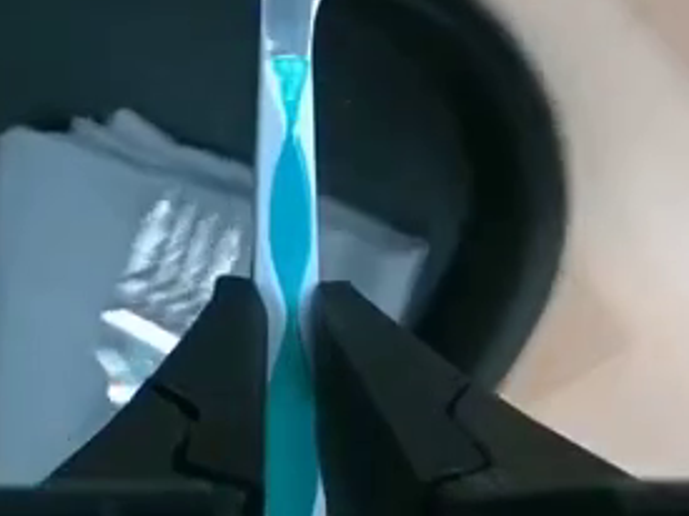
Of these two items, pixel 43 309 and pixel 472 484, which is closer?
pixel 472 484

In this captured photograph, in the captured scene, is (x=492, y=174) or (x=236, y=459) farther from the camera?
(x=492, y=174)

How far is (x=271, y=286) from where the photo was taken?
0.321ft

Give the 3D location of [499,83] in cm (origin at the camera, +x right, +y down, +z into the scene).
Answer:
(3.6, -4.2, 19.7)

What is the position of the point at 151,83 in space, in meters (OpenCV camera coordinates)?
(-0.052, -0.047, 0.213)

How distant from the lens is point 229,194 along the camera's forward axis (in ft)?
0.700

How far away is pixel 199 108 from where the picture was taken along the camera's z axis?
8.43 inches

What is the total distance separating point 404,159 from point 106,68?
0.084 meters

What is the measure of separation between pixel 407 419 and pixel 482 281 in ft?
0.464

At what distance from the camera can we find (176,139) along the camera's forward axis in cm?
21.7

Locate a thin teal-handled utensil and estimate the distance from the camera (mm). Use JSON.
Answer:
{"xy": [286, 166], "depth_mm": 95}

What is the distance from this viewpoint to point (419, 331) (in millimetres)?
217

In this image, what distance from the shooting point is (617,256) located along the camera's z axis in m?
0.216

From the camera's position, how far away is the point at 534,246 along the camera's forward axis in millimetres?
200

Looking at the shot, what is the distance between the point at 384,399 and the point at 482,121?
141 mm

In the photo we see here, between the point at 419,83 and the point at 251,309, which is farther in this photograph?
the point at 419,83

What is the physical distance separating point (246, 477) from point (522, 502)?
2.3cm

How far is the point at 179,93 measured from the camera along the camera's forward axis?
0.213 m
